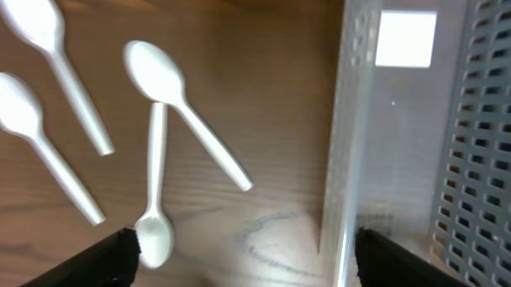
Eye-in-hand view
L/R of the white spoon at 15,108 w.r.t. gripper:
Left.
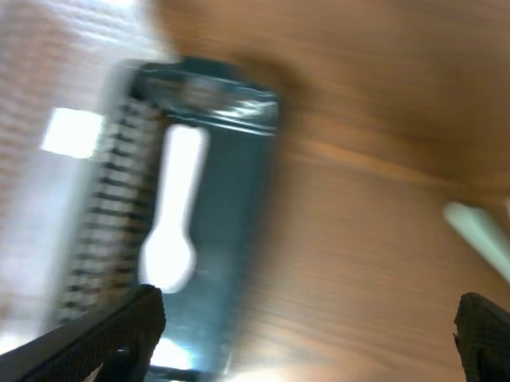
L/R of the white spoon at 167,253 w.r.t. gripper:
Left.
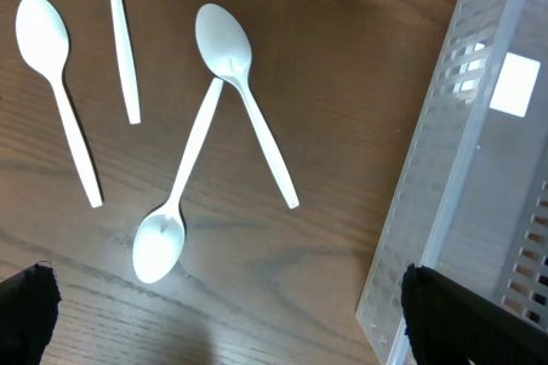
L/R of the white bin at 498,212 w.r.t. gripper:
Right.
